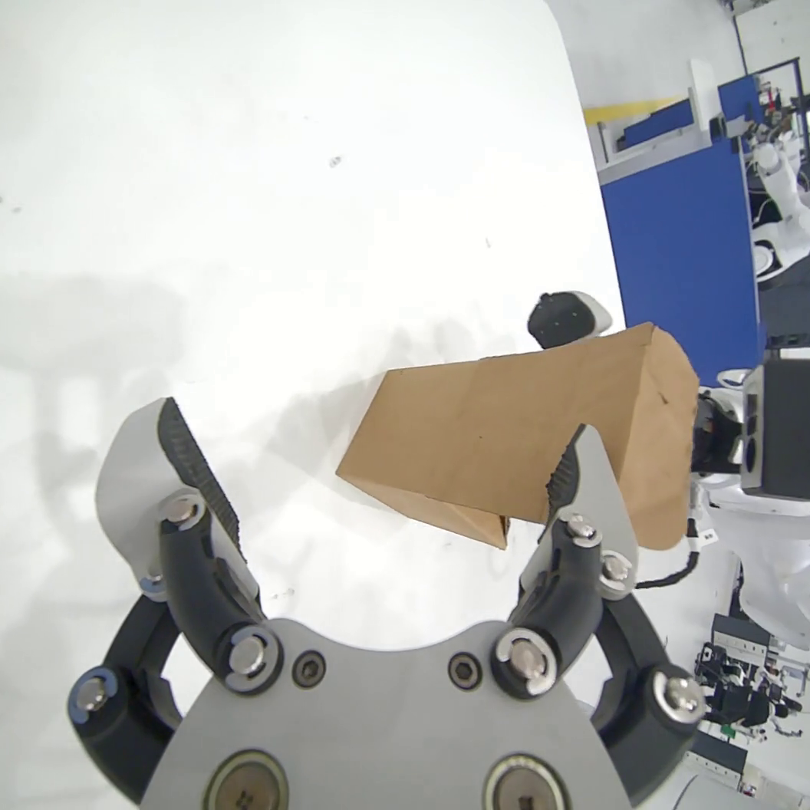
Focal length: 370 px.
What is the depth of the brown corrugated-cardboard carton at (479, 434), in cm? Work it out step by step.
True size ≈ 16.7 cm
Edges: (356, 433), (691, 437)
Apparent size = √((691 - 356)² + (437 - 433)²) = 335 px
Distance = focal length × true size / apparent size = 370 × 16.7 / 335 = 18.4 cm
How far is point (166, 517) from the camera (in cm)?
7.5
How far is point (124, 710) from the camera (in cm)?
6.0
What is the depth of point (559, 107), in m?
0.40
